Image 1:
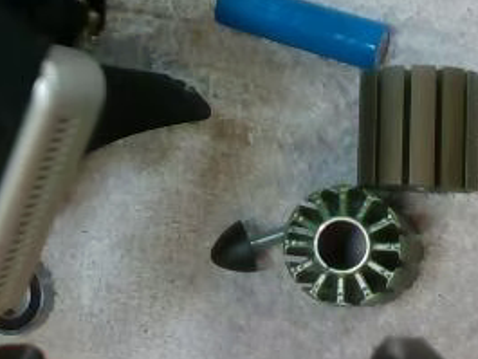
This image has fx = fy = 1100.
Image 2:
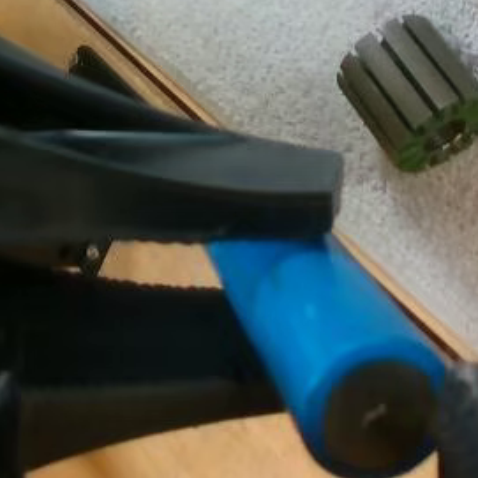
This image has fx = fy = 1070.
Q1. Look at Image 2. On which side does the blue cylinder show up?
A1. Right

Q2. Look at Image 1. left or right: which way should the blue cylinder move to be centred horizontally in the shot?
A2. Left

